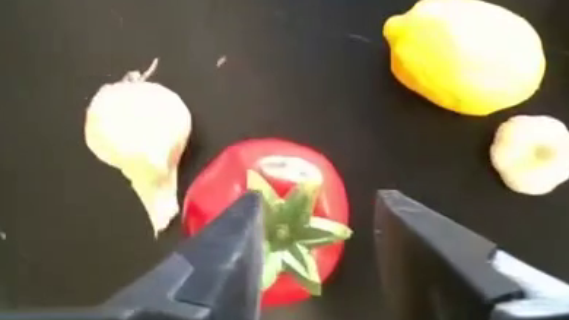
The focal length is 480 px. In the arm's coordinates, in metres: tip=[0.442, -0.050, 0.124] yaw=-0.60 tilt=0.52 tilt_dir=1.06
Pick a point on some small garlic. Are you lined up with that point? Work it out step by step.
Small garlic: at (533, 152)
Going straight down, the gripper lands at: (321, 208)
Gap right in the image ≈ 0.093 m
Gap up in the image ≈ 0.024 m
Image right, in the arm's axes = (cos(yaw), sin(yaw)) = (cos(-0.60), sin(-0.60)) = (0.825, -0.565)
Image up, in the arm's axes = (-sin(yaw), cos(yaw)) = (0.565, 0.825)
Move = gap right × image right + gap up × image up = 0.093 × (0.825, -0.565) + 0.024 × (0.565, 0.825) = (0.090, -0.033) m
Goal = tip + move = (0.442, -0.050) + (0.090, -0.033) = (0.532, -0.083) m
Distance to move = √(0.090² + (-0.033)²) = 0.096 m
Lined up (within 0.02 m)? 0.096 ≥ 0.02, so no
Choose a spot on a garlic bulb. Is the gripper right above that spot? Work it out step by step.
Garlic bulb: at (140, 136)
Going straight down, the gripper lands at: (321, 208)
Gap right in the image ≈ -0.077 m
Gap up in the image ≈ 0.031 m
Image right, in the arm's axes = (cos(yaw), sin(yaw)) = (cos(-0.60), sin(-0.60)) = (0.825, -0.565)
Image up, in the arm's axes = (-sin(yaw), cos(yaw)) = (0.565, 0.825)
Move = gap right × image right + gap up × image up = -0.077 × (0.825, -0.565) + 0.031 × (0.565, 0.825) = (-0.046, 0.069) m
Goal = tip + move = (0.442, -0.050) + (-0.046, 0.069) = (0.396, 0.019) m
Distance to move = √((-0.046)² + 0.069²) = 0.083 m
Lined up (within 0.02 m)? 0.083 ≥ 0.02, so no
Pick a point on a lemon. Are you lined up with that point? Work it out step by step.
Lemon: at (464, 53)
Going straight down, the gripper lands at: (321, 208)
Gap right in the image ≈ 0.059 m
Gap up in the image ≈ 0.062 m
Image right, in the arm's axes = (cos(yaw), sin(yaw)) = (cos(-0.60), sin(-0.60)) = (0.825, -0.565)
Image up, in the arm's axes = (-sin(yaw), cos(yaw)) = (0.565, 0.825)
Move = gap right × image right + gap up × image up = 0.059 × (0.825, -0.565) + 0.062 × (0.565, 0.825) = (0.084, 0.018) m
Goal = tip + move = (0.442, -0.050) + (0.084, 0.018) = (0.526, -0.032) m
Distance to move = √(0.084² + 0.018²) = 0.086 m
Lined up (within 0.02 m)? 0.086 ≥ 0.02, so no
